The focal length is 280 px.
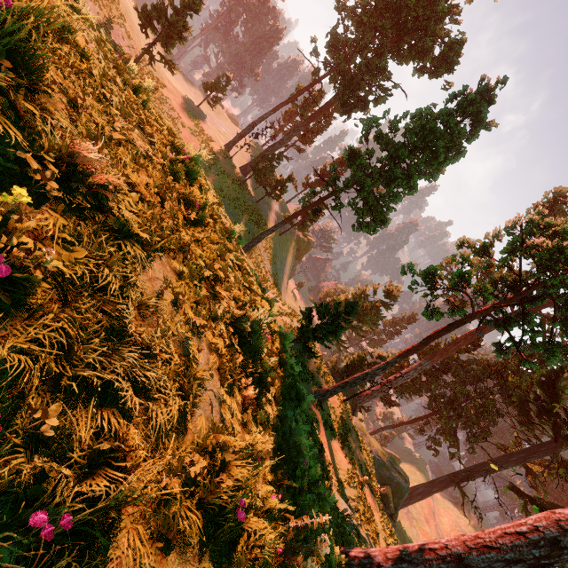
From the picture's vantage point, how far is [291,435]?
17.6 ft

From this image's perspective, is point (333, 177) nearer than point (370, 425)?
Yes

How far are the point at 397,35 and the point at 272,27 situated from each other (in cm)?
6009

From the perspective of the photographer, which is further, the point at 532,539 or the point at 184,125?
the point at 184,125

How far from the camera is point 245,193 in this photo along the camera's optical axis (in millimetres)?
35375

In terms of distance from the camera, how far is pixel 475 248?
18.0m

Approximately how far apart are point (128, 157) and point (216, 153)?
33.8m

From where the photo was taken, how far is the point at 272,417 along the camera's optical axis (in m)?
4.51

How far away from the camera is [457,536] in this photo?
752cm

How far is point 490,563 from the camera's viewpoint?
680 cm

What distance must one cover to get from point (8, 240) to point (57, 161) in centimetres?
65

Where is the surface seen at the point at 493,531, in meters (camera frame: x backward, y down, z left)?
(-7.16, 6.23, -5.29)

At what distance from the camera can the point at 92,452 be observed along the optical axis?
146 cm

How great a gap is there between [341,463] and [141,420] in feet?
58.9

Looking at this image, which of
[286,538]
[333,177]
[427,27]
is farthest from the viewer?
[427,27]

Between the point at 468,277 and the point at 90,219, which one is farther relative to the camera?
the point at 468,277

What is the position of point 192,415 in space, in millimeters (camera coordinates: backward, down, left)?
(-2387, 1108, 772)

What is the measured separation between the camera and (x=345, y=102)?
30859 mm

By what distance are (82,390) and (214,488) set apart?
4.48ft

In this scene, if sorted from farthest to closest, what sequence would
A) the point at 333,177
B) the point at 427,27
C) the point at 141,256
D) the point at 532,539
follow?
the point at 427,27 → the point at 333,177 → the point at 532,539 → the point at 141,256

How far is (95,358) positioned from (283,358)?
15.2ft

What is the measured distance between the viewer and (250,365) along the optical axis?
4117 millimetres

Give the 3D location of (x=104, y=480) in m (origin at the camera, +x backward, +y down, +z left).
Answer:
(-1.33, 0.92, 0.84)
